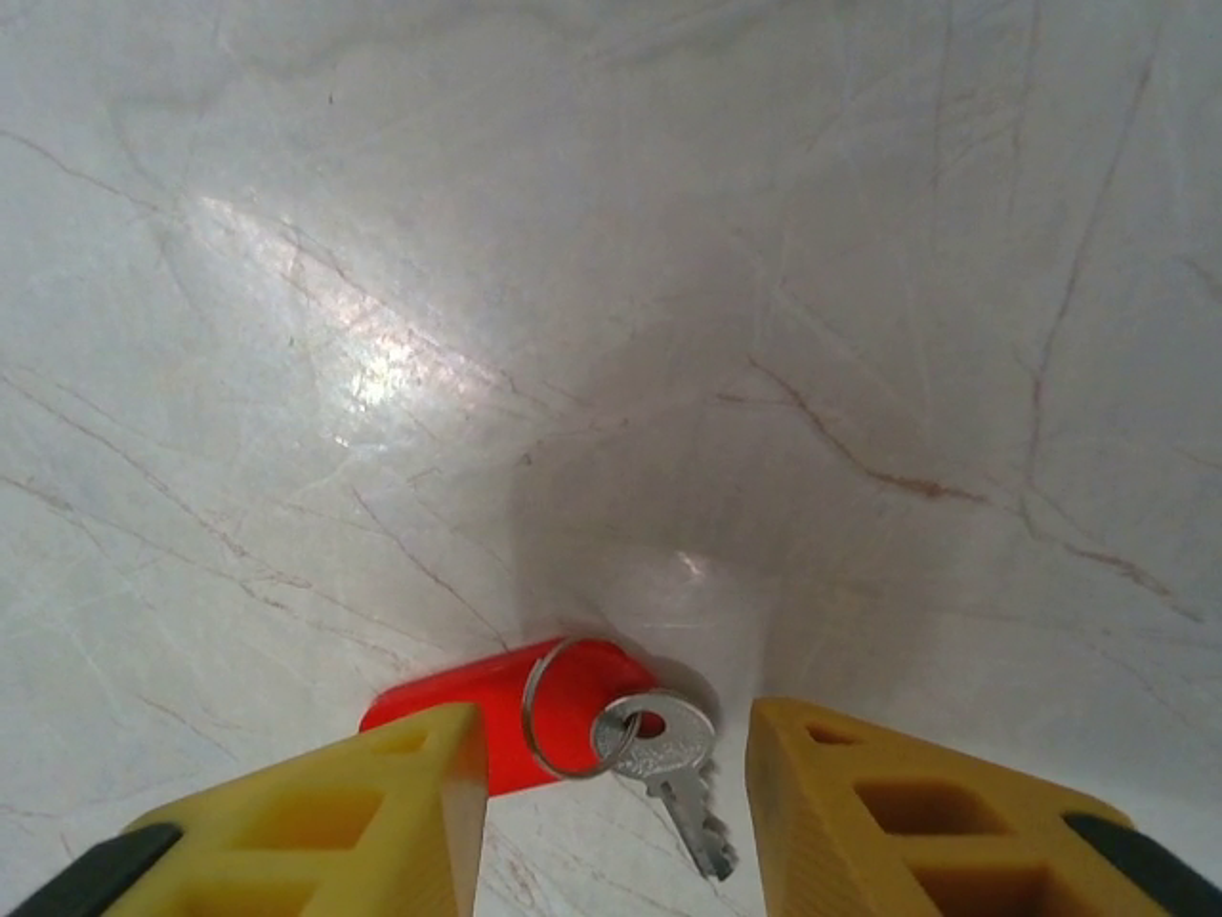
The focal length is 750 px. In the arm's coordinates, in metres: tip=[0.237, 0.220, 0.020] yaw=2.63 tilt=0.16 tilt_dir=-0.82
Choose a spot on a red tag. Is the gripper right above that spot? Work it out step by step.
Red tag: pixel (501, 711)
Where the gripper would land: (620, 710)
Offset right in the image ≈ -0.016 m
Offset up in the image ≈ -0.003 m
Image right, in the arm's axes = (cos(yaw), sin(yaw)) = (cos(2.63), sin(2.63)) = (-0.872, 0.490)
Image up, in the arm's axes = (-sin(yaw), cos(yaw)) = (-0.490, -0.872)
Move = offset right · image right + offset up · image up = -0.016 · (-0.872, 0.490) + (-0.003) · (-0.490, -0.872) = (0.015, -0.005) m
Goal = tip + move = (0.237, 0.220) + (0.015, -0.005) = (0.252, 0.215) m
Distance to move = √(0.015² + (-0.005)²) = 0.016 m
Lined up (within 0.02 m)? 0.016 < 0.02, so yes
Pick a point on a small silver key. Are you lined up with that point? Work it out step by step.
Small silver key: pixel (663, 757)
Where the gripper would land: (620, 710)
Offset right in the image ≈ 0.006 m
Offset up in the image ≈ -0.009 m
Image right, in the arm's axes = (cos(yaw), sin(yaw)) = (cos(2.63), sin(2.63)) = (-0.872, 0.490)
Image up, in the arm's axes = (-sin(yaw), cos(yaw)) = (-0.490, -0.872)
Move = offset right · image right + offset up · image up = 0.006 · (-0.872, 0.490) + (-0.009) · (-0.490, -0.872) = (-0.001, 0.011) m
Goal = tip + move = (0.237, 0.220) + (-0.001, 0.011) = (0.236, 0.231) m
Distance to move = √((-0.001)² + 0.011²) = 0.011 m
Lined up (within 0.02 m)? 0.011 < 0.02, so yes
